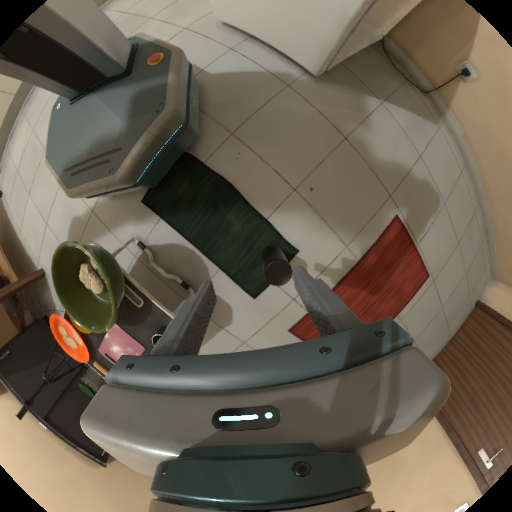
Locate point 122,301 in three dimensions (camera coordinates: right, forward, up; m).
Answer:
(-0.389, 0.480, -0.133)

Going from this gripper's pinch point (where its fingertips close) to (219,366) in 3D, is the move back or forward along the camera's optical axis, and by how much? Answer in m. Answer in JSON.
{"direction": "back", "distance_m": 0.140}

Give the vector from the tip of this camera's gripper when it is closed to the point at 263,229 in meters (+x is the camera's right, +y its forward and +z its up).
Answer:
(0.029, 0.490, 0.123)

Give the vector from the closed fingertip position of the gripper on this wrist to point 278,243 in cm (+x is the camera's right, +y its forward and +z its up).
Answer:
(8.3, 50.5, 7.5)

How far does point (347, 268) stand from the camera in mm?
751

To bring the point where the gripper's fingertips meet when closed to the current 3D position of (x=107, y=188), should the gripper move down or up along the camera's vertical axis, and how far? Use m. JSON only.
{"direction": "up", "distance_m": 0.213}

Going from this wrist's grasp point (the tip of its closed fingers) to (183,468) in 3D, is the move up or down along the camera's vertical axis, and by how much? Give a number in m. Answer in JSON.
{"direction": "down", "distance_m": 0.016}

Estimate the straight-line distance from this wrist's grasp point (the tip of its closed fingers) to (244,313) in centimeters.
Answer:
62.1

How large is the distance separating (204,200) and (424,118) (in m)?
1.13

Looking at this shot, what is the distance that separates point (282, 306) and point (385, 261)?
0.50 metres

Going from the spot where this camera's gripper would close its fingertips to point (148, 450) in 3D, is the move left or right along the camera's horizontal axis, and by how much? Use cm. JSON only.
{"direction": "left", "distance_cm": 2.8}

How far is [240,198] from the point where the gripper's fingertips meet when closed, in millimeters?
513

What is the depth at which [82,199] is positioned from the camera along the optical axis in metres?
0.63

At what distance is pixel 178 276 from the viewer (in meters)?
0.74

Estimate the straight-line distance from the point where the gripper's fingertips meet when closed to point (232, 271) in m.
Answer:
0.54

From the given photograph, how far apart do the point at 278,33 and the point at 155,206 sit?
788mm

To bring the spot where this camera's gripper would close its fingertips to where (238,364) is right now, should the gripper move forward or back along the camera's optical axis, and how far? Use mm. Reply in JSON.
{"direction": "back", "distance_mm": 140}

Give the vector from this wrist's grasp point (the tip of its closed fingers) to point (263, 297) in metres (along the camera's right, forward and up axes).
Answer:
(0.032, 0.566, -0.134)

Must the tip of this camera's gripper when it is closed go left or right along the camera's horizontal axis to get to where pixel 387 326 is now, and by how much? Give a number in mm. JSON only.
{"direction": "right", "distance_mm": 57}

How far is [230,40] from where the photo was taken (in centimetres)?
46.7
